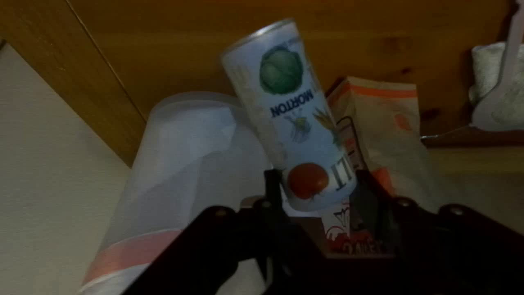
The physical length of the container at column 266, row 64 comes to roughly 8.7 cm.
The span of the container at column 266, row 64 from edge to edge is 3.6 cm.
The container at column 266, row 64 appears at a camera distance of 12.7 cm.
